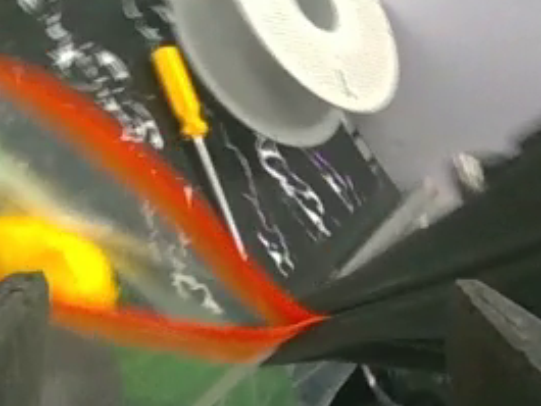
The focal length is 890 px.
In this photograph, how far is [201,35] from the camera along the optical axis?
0.673m

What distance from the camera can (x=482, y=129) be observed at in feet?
2.591

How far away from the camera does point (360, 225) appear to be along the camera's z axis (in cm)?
74.4

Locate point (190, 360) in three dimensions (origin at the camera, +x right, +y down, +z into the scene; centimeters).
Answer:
(-2.1, 4.2, 23.8)

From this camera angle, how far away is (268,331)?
24.4 cm

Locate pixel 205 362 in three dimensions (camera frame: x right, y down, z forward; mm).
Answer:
(-18, 43, 239)

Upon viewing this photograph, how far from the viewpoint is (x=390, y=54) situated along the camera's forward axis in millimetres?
753

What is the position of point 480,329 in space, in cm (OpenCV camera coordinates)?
(3.1, 1.9, 13.0)

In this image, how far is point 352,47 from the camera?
71.4 cm

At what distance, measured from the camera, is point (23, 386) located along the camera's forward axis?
0.138m

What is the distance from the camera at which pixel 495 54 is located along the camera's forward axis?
75.6 cm

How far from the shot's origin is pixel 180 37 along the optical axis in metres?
0.669
